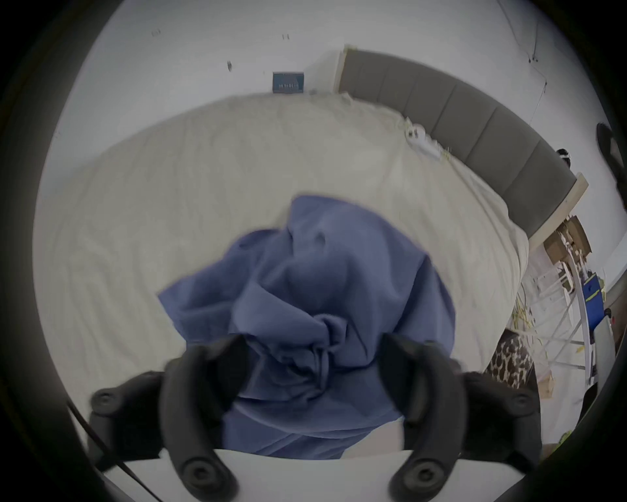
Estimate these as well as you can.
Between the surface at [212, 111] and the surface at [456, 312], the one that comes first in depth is the surface at [456, 312].
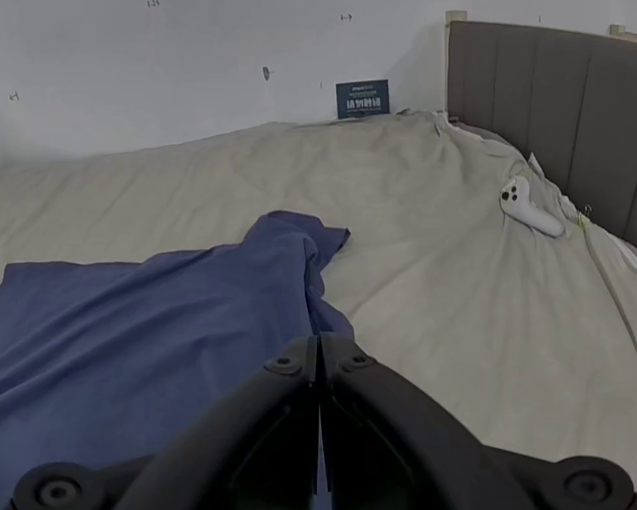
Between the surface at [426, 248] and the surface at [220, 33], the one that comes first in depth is the surface at [426, 248].
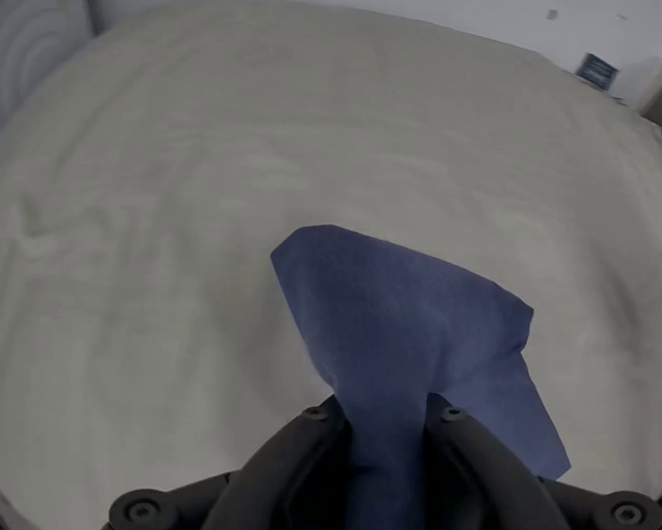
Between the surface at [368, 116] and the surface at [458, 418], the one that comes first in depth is the surface at [458, 418].
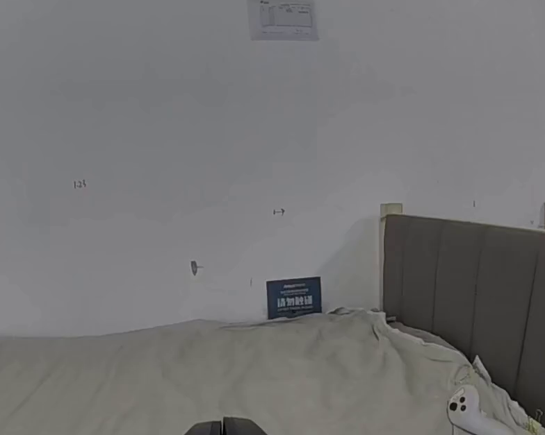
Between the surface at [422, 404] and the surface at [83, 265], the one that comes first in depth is the surface at [422, 404].
